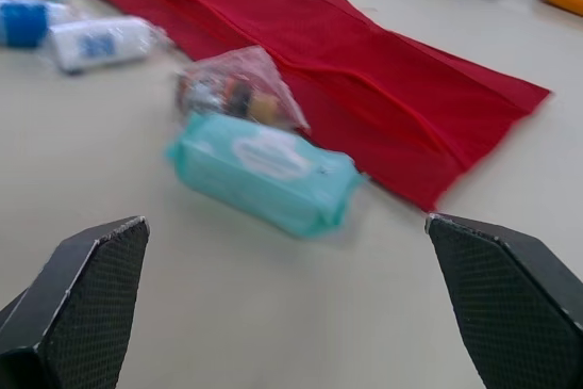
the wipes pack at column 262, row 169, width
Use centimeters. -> 4.8cm
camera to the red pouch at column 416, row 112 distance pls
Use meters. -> The red pouch at column 416, row 112 sits about 0.258m away.
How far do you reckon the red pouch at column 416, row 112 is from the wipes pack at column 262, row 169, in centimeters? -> Estimated: 12.2cm.
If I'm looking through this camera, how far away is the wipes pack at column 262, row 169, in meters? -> Depth: 0.202m.
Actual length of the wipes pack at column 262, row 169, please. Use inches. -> It's 3.7in long.
